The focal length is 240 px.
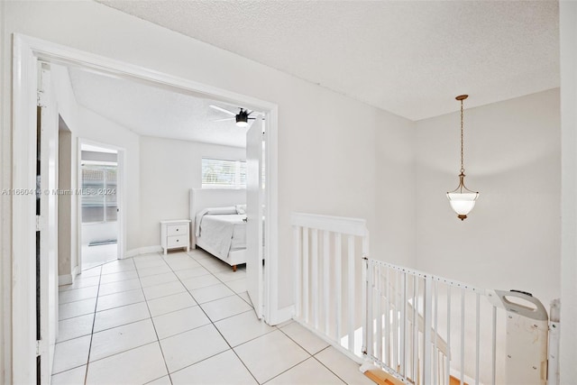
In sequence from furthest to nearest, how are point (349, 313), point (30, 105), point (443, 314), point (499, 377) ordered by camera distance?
point (443, 314) > point (499, 377) > point (349, 313) > point (30, 105)

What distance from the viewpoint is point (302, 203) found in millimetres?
2422

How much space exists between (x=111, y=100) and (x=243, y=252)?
109 inches

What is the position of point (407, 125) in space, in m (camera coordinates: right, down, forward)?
(1.99, -1.11, 3.93)

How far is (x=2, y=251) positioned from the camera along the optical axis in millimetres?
1192

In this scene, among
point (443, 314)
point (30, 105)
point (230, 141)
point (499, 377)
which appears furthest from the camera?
point (230, 141)

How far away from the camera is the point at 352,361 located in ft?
5.71

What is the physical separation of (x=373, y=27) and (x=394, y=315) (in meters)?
2.08

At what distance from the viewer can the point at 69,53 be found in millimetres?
1359

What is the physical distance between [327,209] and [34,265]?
7.56 ft

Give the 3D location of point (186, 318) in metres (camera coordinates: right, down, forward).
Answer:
(-0.98, 1.21, 2.27)

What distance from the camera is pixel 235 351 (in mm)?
1815

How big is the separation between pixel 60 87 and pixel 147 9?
50.9 inches

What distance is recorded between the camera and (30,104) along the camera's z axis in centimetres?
127

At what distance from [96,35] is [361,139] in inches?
108

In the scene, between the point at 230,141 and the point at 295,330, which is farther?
the point at 230,141

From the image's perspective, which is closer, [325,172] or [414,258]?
[325,172]

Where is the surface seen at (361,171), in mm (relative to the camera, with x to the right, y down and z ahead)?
(975, -275, 3129)

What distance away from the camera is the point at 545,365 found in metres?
0.95

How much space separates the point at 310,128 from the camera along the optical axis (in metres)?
2.51

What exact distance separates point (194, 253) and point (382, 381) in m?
4.02

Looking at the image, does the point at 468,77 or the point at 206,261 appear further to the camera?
the point at 206,261

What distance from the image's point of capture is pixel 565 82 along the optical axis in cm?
81
